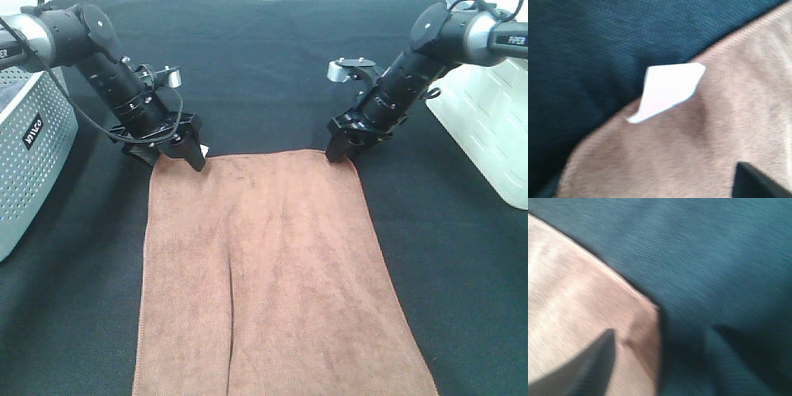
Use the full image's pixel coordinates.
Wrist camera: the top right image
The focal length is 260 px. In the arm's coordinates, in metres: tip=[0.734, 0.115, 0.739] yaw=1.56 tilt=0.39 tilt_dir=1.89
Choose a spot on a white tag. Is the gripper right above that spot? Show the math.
White tag: at (669, 88)
Where the gripper would land: (642, 165)
Error right in the image ≈ 0.010 m
Error up in the image ≈ 0.042 m
Image right, in the arm's axes = (cos(yaw), sin(yaw)) = (cos(1.56), sin(1.56)) = (0.011, 1.000)
Image up, in the arm's axes = (-sin(yaw), cos(yaw)) = (-1.000, 0.011)
Move = error right × image right + error up × image up = 0.010 × (0.011, 1.000) + 0.042 × (-1.000, 0.011) = (-0.042, 0.010) m
New position = tip + move = (0.734, 0.115) + (-0.042, 0.010) = (0.692, 0.125) m
Length of the move = √((-0.042)² + 0.010²) = 0.043 m
Lined up (within 0.02 m)? 0.043 ≥ 0.02, so no
